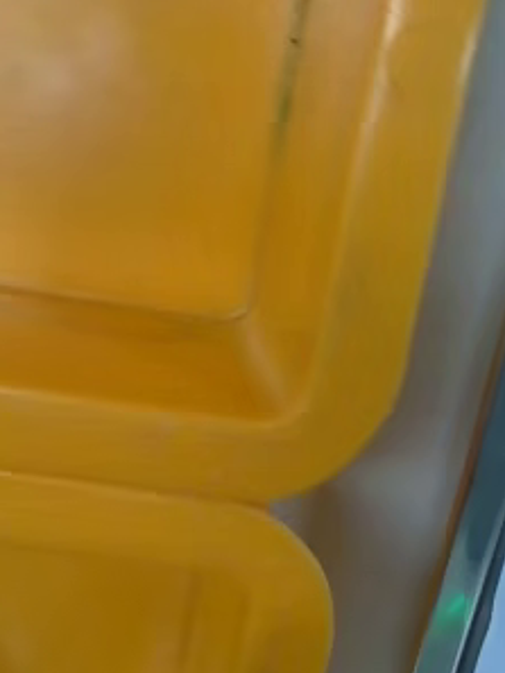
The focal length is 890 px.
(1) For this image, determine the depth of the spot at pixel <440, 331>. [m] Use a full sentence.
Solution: In this image, the depth of the spot at pixel <440, 331> is roughly 0.225 meters.
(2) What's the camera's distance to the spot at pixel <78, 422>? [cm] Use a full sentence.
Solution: The camera sees the spot at pixel <78, 422> at a depth of 15.4 centimeters.
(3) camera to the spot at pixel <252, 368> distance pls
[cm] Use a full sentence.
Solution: Seen from the camera, the spot at pixel <252, 368> lies at a depth of 18.7 centimeters.
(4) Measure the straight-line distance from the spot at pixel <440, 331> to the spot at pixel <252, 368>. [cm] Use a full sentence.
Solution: The spot at pixel <440, 331> and the spot at pixel <252, 368> are 6.1 centimeters apart.
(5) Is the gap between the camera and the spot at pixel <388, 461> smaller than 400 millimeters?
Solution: Yes.
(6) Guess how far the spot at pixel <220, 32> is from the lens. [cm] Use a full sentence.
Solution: In this image, the depth of the spot at pixel <220, 32> is roughly 20.5 centimeters.
